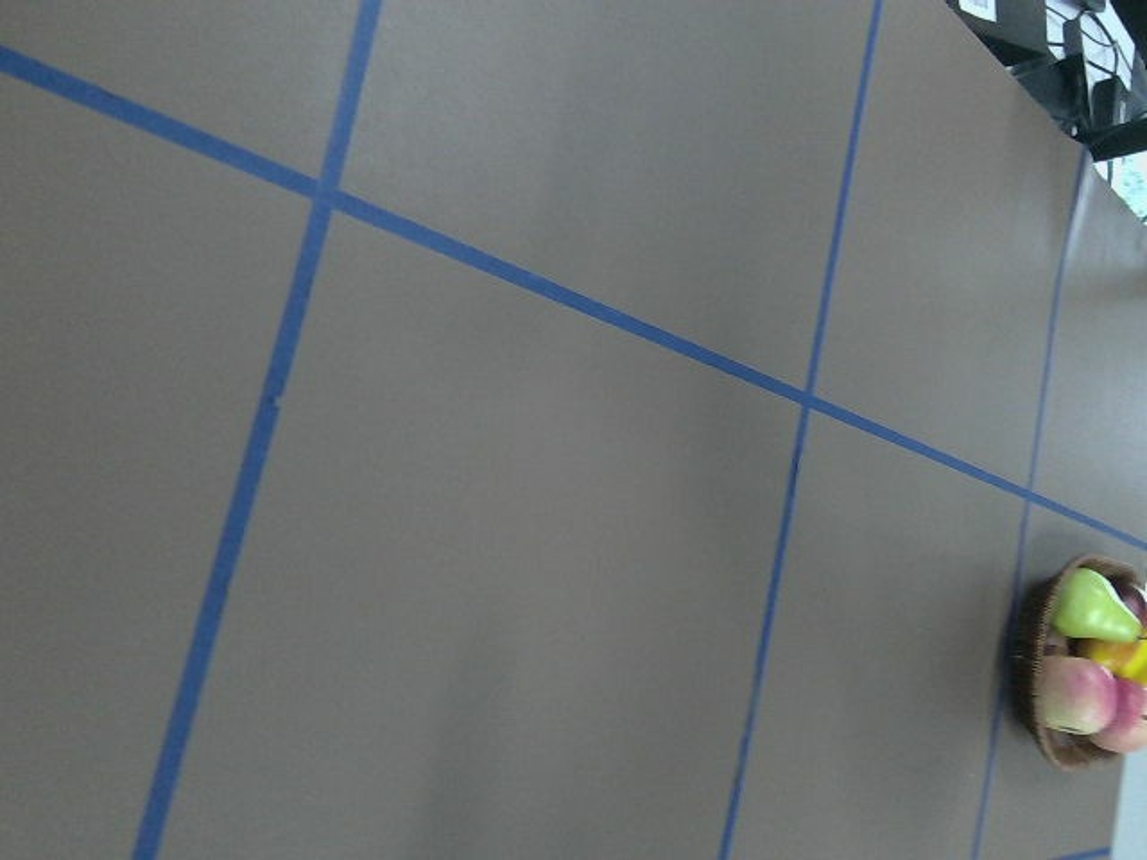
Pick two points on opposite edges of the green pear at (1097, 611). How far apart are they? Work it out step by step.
Real size ≈ 6.7 cm
Edge pixels: (1095, 637), (1102, 575)
Apparent size = √((1102 − 1095)² + (637 − 575)²) = 62 px
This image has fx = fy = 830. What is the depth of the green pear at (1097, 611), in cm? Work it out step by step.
Distance = focal length × real size / apparent size = 830 × 6.7 / 62 = 89.7 cm
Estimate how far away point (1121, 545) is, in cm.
109.7
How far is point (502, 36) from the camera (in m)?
0.486
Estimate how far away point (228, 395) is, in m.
0.396
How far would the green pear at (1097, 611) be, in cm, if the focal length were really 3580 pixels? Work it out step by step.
Distance = focal length × real size / apparent size = 3580 × 6.7 / 62 = 386.9 cm
